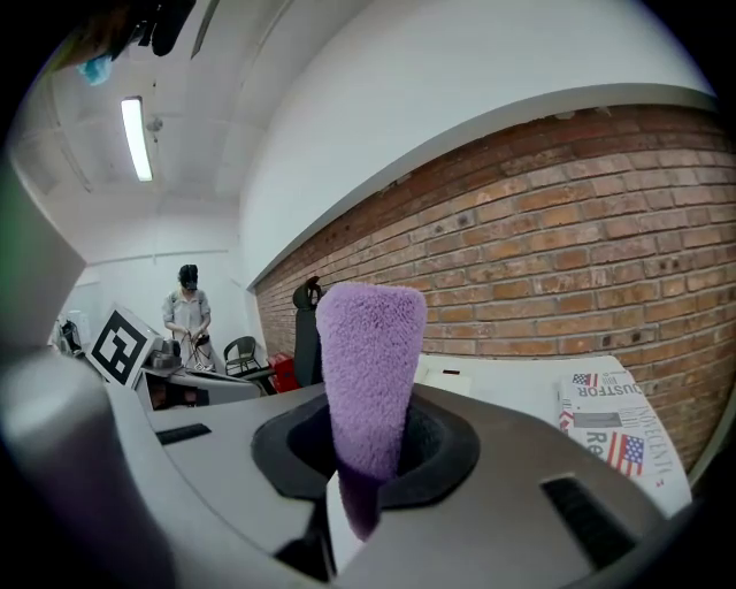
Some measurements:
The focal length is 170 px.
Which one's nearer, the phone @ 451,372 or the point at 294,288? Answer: For the phone @ 451,372 versus the point at 294,288, closer to the camera is the phone @ 451,372.
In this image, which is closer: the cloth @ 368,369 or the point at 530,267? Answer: Of the cloth @ 368,369 and the point at 530,267, the shallower in depth is the cloth @ 368,369.
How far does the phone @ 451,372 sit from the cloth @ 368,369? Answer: Measured point to point, the cloth @ 368,369 and the phone @ 451,372 are 14.7 inches apart.
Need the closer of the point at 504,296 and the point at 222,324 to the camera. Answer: Looking at the point at 504,296 and the point at 222,324, what sits nearer the lens is the point at 504,296.
